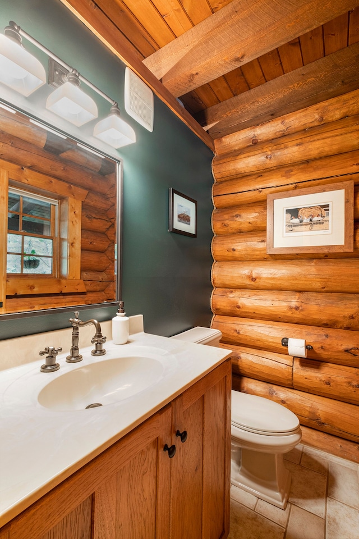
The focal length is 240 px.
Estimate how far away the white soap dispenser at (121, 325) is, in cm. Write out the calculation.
Opposite edges: (120, 301), (120, 344)
True size ≈ 22.4 cm
Size in pixels = 344 − 301 = 43 px
Distance = focal length × true size / size in pixels = 240 × 22.4 / 43 = 125.0 cm
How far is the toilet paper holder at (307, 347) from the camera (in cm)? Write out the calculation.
Opposite edges: (281, 341), (312, 346)
True size ≈ 24.5 cm
Size in pixels = √((312 − 281)² + (346 − 341)²) = 31 px
Distance = focal length × true size / size in pixels = 240 × 24.5 / 31 = 189.7 cm
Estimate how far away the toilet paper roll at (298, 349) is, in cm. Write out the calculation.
Opposite edges: (297, 338), (297, 357)
True size ≈ 13.7 cm
Size in pixels = 357 − 338 = 19 px
Distance = focal length × true size / size in pixels = 240 × 13.7 / 19 = 173.1 cm
